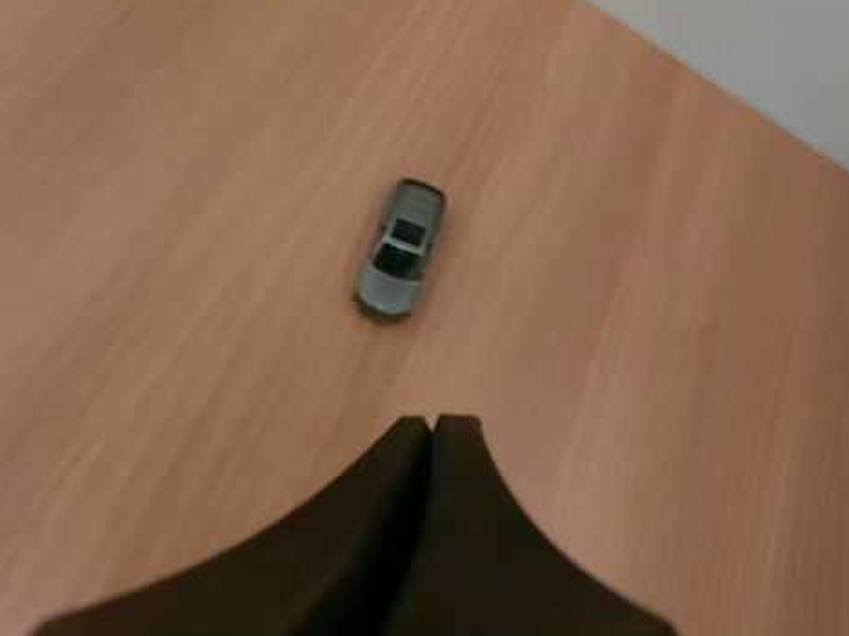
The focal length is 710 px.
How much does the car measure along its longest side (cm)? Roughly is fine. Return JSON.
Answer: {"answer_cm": 6}
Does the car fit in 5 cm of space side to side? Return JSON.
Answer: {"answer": true}
